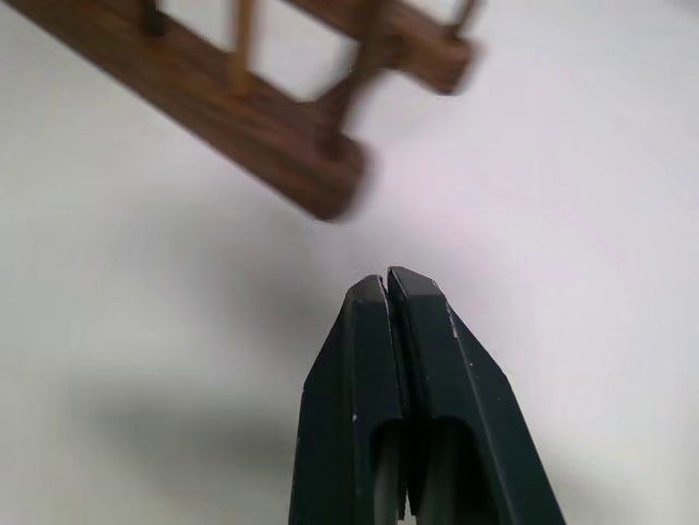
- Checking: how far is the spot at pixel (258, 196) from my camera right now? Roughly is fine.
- 15 cm
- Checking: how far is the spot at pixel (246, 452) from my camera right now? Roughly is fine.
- 9 cm
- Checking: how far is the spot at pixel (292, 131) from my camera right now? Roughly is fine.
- 14 cm
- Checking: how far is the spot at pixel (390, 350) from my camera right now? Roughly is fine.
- 7 cm
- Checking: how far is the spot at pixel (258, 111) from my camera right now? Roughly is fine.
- 14 cm
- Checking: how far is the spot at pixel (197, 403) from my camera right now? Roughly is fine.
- 10 cm
